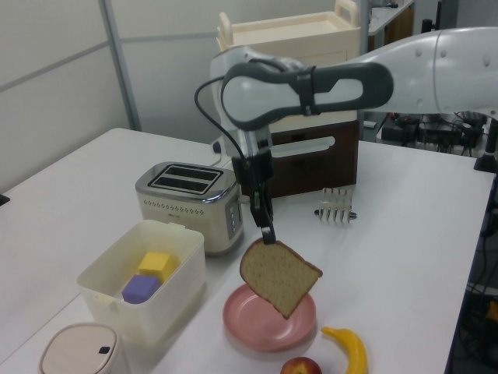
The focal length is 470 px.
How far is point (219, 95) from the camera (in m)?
0.721
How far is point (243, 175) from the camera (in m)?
0.854
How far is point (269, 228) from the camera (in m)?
0.891
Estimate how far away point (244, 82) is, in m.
0.687
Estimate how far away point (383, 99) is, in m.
0.629
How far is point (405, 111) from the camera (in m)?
0.652
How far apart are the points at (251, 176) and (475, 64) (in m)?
0.404
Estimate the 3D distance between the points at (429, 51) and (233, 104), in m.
0.277
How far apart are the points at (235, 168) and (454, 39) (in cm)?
41.8
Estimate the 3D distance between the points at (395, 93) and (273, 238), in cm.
38.2
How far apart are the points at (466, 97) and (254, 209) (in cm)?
38.7
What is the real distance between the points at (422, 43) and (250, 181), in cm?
36.8
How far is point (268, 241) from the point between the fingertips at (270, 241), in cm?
1.7
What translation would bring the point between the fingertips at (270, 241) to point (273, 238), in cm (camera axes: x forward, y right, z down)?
-1.4, 0.5, -0.9
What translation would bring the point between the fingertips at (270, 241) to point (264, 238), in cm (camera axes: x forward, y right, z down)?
-1.0, -1.2, -0.7
